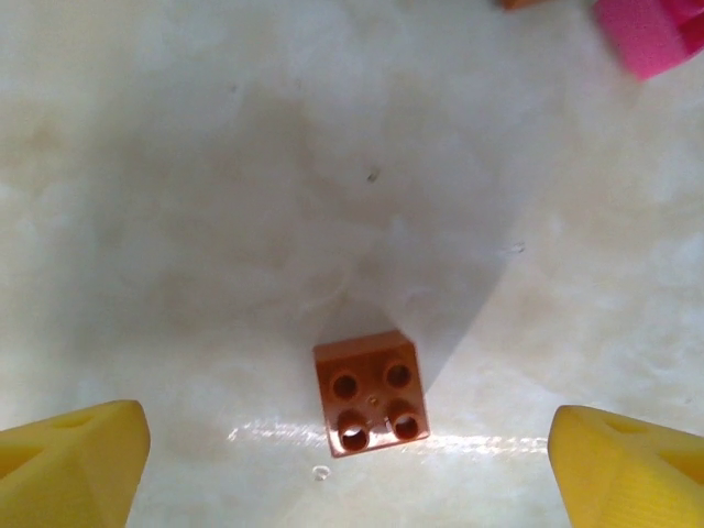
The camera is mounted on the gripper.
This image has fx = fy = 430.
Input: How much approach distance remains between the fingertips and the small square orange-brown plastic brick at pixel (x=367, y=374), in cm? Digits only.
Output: 3.5
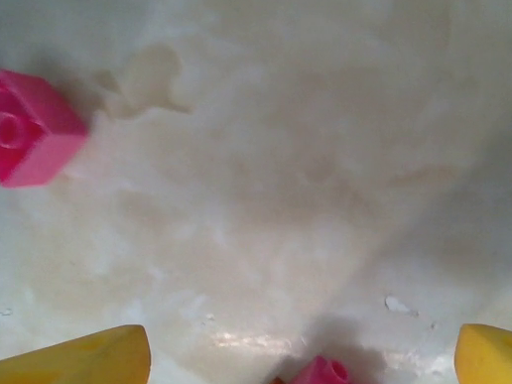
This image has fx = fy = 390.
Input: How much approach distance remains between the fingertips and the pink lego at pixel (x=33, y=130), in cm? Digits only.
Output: 7.1
